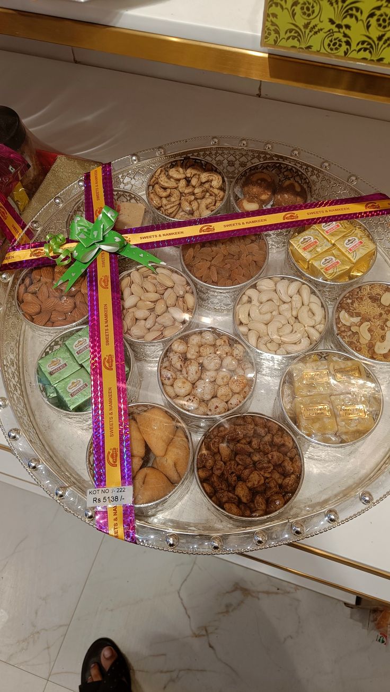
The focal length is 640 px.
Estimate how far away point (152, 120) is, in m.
0.862
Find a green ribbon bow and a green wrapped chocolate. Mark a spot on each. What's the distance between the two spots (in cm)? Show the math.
Green ribbon bow: at (92, 245), depth: about 68.3 cm
Green wrapped chocolate: at (56, 366), depth: about 66.8 cm
Difference across the image: about 13.4 cm
Depth difference = 68.3 - 66.8 = 1.5 cm
Total distance = sqrt(difference across the image^2 + depth difference^2) = sqrt(13.4^2 + 1.5^2) = 13.5 cm
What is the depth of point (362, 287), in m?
0.694
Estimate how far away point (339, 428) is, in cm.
63.6
